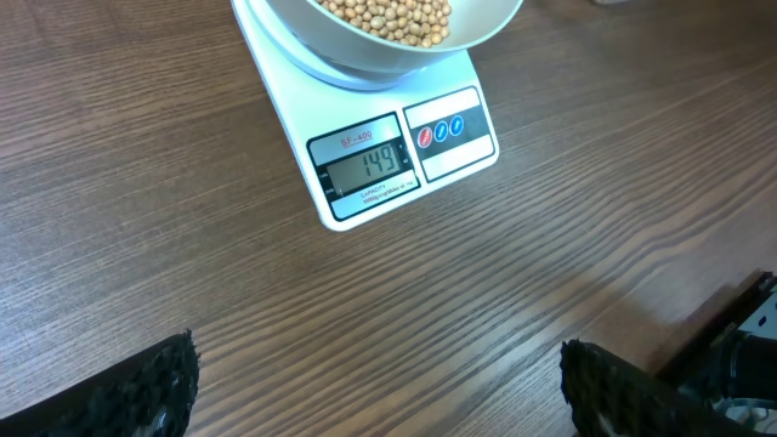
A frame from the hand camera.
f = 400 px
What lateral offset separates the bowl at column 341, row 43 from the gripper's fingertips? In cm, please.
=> left by 2.3
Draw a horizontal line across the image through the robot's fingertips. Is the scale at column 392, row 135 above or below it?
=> above
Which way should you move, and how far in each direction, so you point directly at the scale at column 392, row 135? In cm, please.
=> right by 0.3, up by 0.6
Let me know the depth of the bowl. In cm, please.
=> 19.0
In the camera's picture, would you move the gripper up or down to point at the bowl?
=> up
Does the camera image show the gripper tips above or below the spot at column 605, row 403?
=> above
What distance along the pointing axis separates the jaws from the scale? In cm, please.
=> 19.5
